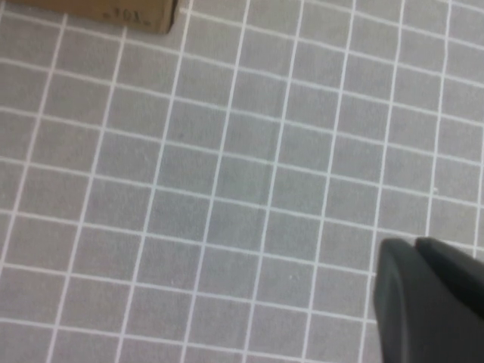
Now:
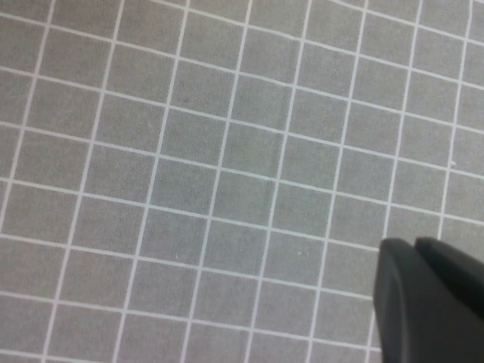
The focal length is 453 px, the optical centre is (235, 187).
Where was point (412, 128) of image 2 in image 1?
[395, 158]
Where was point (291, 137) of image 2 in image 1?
[280, 167]
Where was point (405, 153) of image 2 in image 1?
[389, 181]
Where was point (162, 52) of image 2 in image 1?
[159, 93]
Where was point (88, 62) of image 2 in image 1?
[90, 102]
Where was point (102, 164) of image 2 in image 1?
[102, 195]
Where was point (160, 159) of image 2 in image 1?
[156, 190]
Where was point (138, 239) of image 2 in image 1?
[135, 266]
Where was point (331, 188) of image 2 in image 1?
[319, 215]
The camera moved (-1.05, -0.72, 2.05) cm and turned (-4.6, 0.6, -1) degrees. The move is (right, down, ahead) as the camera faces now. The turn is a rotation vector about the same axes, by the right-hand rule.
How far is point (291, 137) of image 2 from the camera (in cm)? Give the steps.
In image 1: (280, 167)
Lens distortion: small
With the camera's turn undone = (280, 167) rotated by (4.6, -0.6, 1) degrees = (276, 131)
Shift in x = 276 - 291 = -15 px
Pixels from centre = 276 - 235 = 41 px
Depth = (focal length × move right - pixels from centre × move ahead) / shift = (453 × (-1.05) - 41 × 2.05) / (-15) = (-475.65 - 84.05) / (-15) = -559.7 / (-15) = 37.3 cm
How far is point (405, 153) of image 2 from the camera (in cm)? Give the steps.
In image 1: (389, 181)
Lens distortion: small
With the camera's turn undone = (389, 181) rotated by (4.6, -0.6, 1) degrees = (385, 147)
Shift in x = 385 - 405 = -20 px
Pixels from centre = 385 - 235 = 150 px
Depth = (focal length × move right - pixels from centre × move ahead) / shift = (453 × (-1.05) - 150 × 2.05) / (-20) = (-475.65 - 307.5) / (-20) = -783.15 / (-20) = 39.2 cm
